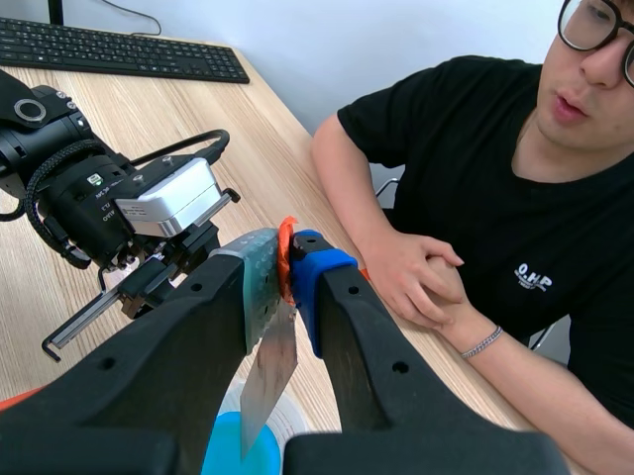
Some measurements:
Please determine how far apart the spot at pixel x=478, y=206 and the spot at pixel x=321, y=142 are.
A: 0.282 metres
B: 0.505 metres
A: 0.282 metres
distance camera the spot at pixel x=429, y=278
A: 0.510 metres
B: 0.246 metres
A: 0.510 metres
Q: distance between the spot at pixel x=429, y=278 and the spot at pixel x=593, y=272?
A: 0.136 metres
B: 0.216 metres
B: 0.216 metres
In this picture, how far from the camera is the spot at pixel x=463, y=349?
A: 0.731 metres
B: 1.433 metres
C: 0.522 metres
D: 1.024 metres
C: 0.522 metres
